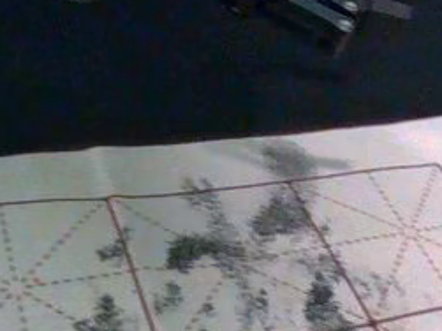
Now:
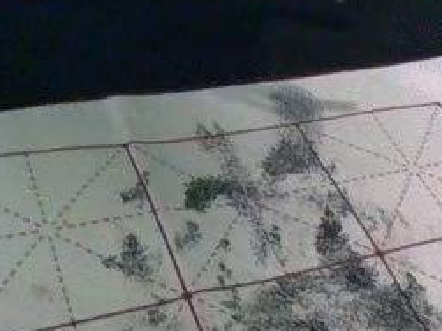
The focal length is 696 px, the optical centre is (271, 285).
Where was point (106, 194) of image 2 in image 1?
[82, 251]
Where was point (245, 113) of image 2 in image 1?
[235, 168]
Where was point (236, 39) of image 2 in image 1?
[230, 92]
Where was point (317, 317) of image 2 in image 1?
out of view
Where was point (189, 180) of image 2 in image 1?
[172, 238]
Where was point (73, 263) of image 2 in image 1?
[42, 325]
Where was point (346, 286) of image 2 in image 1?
out of view
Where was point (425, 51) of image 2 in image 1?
[424, 110]
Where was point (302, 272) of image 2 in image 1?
out of view
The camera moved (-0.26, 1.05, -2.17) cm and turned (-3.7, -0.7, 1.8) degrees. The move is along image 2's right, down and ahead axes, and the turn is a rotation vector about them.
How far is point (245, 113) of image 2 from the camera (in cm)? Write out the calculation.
Same point in image 1: (235, 168)
Lens distortion: small
Without the rotation = (235, 168) rotated by (3.7, 0.7, -1.8) degrees = (239, 122)
Disparity in y = 122 - 113 = 9 px, too small to triangulate
Depth by eye: about 38.6 cm
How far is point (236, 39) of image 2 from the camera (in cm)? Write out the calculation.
Same point in image 1: (230, 92)
Lens distortion: small
Without the rotation = (230, 92) rotated by (3.7, 0.7, -1.8) degrees = (231, 44)
Disparity in x = 231 - 236 = -5 px, too small to triangulate
Depth by eye: about 42.6 cm
